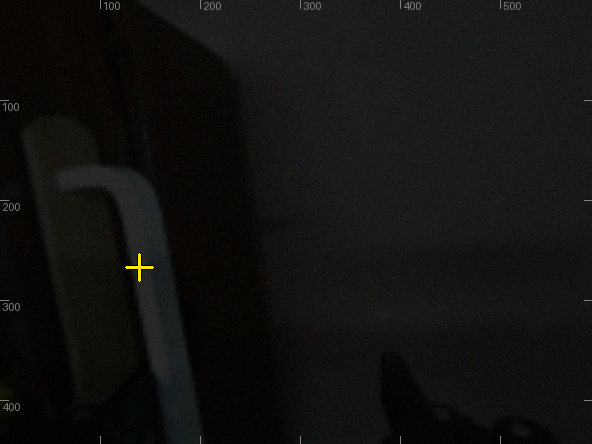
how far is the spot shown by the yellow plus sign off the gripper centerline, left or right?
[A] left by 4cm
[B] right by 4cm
[A]

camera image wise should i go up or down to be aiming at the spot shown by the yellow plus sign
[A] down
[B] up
[B]

